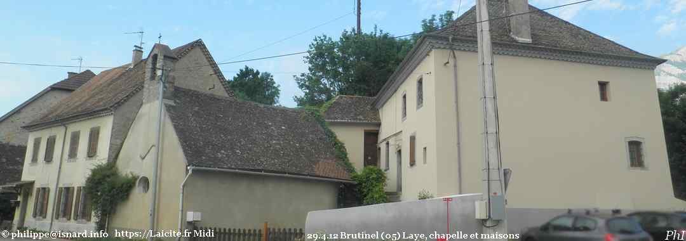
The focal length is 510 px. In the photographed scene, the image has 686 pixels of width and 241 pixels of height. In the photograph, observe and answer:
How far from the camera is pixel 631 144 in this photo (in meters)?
21.1

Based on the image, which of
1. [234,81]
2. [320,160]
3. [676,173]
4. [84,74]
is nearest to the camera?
[320,160]

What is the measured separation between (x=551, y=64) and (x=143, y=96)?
18.4 meters

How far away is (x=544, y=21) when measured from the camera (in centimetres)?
2353

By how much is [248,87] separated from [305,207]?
105 ft

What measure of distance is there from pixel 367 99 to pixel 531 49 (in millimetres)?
15159

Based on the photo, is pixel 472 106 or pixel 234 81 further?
pixel 234 81

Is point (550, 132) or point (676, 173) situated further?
point (676, 173)

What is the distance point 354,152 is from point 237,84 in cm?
2410

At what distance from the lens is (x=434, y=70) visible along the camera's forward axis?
19.9 m

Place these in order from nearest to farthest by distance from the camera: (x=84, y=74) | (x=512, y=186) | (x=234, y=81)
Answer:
(x=512, y=186), (x=84, y=74), (x=234, y=81)

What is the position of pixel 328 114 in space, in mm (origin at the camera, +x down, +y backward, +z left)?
(-373, -31391, 923)

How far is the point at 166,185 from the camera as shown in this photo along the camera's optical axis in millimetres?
19172

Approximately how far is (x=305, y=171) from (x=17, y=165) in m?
23.3

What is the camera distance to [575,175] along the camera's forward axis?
19.9 m

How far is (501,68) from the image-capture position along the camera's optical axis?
2053 centimetres

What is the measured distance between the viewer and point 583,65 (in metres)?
21.4

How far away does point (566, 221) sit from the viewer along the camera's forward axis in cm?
849

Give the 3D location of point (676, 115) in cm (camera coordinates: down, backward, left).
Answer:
(-28, -2975, -1956)

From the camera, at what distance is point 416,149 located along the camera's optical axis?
22250mm

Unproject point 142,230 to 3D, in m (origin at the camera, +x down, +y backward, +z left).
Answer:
(4.21, -19.38, 7.65)

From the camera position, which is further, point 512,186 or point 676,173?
point 676,173

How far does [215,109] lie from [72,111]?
33.6 ft
